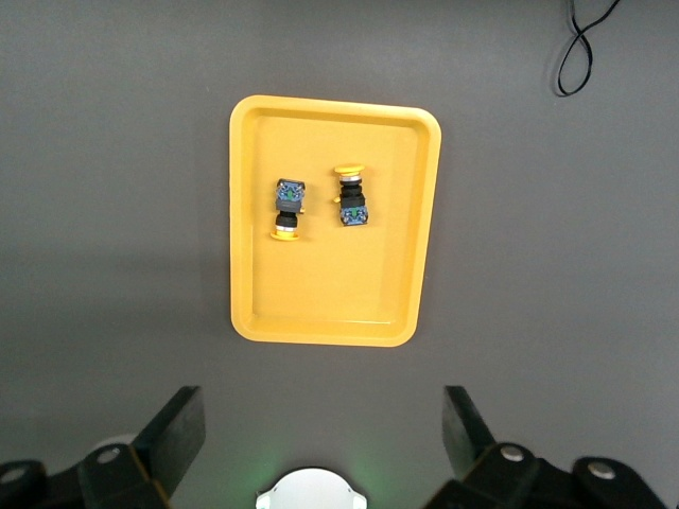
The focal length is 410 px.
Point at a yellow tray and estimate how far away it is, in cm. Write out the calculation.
Position in the image: (343, 285)
Opposite edges: (324, 343), (336, 102)
Size in pixels = sqrt((336 - 324)^2 + (343 - 102)^2) = 241 px
Real size ≈ 33.1 cm
Distance = focal length * real size / size in pixels = 410 * 33.1 / 241 = 56.3 cm
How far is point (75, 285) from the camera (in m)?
0.59
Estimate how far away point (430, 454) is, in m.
0.70
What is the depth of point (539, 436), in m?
0.69
